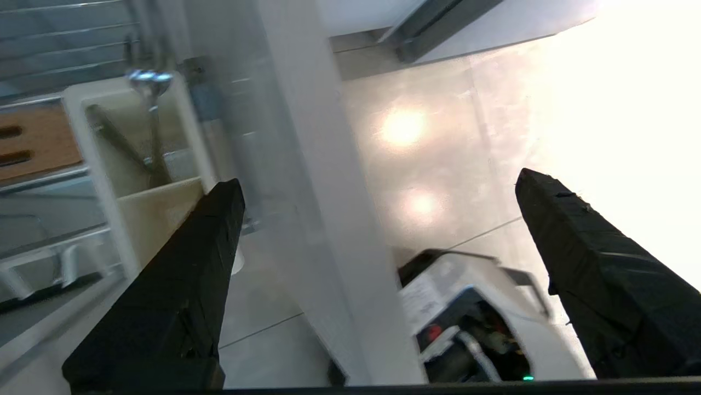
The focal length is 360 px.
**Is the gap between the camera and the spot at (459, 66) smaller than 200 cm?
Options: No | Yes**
Yes

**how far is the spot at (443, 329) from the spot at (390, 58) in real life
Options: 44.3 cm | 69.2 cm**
69.2 cm

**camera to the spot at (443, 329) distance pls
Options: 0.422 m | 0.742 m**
0.742 m

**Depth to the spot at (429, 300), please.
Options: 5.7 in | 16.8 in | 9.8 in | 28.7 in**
28.7 in

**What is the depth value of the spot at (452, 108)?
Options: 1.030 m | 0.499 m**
1.030 m

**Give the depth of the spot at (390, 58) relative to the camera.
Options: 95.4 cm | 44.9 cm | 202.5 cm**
95.4 cm

